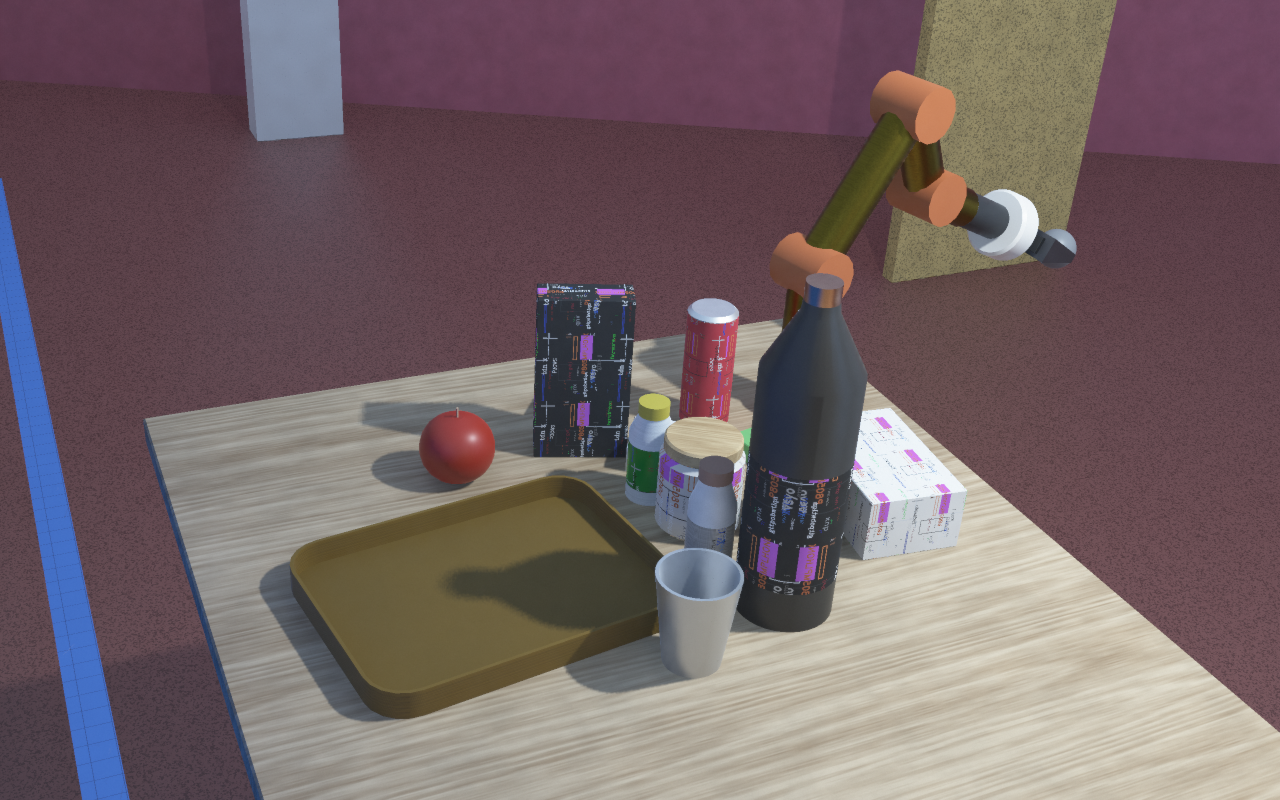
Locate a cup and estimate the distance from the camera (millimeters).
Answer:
(694, 619), 1139 millimeters

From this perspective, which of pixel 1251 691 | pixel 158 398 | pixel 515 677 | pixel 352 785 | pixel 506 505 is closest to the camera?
pixel 352 785

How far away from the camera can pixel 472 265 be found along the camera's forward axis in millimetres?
3696

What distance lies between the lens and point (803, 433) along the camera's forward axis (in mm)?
1141

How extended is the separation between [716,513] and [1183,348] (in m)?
2.628

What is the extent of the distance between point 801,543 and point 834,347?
174mm

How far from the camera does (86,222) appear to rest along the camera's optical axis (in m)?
3.786

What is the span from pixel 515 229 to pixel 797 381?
9.393ft

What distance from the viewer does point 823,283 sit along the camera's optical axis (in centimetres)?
112.0

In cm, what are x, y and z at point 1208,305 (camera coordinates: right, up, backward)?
(147.9, 24.6, -375.3)

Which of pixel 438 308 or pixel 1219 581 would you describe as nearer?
pixel 1219 581

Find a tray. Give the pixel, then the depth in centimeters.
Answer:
[477, 593], 125.4 centimeters

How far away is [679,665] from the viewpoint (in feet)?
3.849

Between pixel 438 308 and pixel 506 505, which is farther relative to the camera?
pixel 438 308

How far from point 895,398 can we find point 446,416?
1975mm

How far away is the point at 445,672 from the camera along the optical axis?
1.162 m

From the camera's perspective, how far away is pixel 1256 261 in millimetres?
4033

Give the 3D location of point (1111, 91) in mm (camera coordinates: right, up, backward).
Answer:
(1527, 999, -4671)

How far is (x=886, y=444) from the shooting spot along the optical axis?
1399 millimetres
